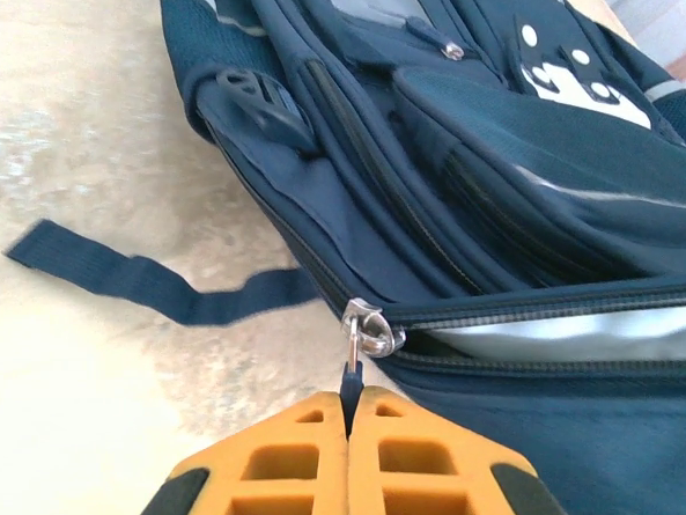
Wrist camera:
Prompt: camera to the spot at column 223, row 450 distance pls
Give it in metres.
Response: roughly 0.069 m

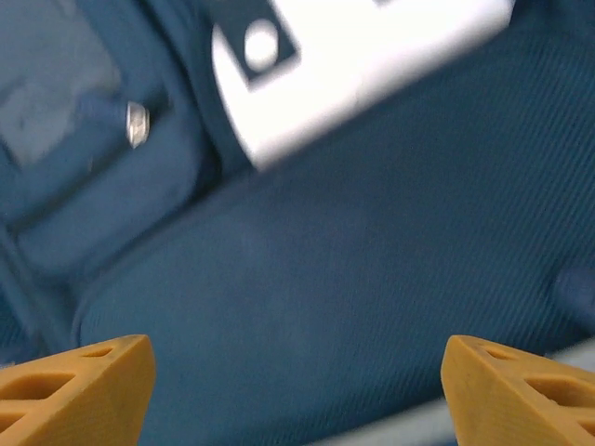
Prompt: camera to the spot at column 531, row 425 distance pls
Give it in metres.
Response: roughly 0.061 m

